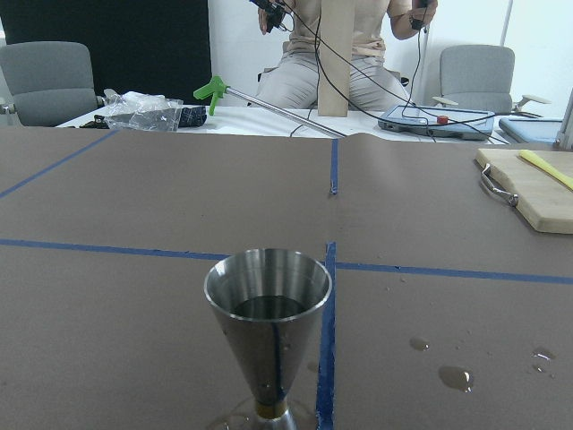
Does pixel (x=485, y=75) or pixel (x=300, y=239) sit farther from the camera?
Pixel (x=485, y=75).

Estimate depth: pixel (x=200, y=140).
~72.1 cm.

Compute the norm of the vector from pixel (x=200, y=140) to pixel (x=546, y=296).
~56.3 cm.

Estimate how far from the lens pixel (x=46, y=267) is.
~37.0 cm.

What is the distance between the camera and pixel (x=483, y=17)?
~231.5 cm.

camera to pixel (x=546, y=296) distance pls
~33.5 cm.

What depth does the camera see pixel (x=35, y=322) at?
~30.6 cm.

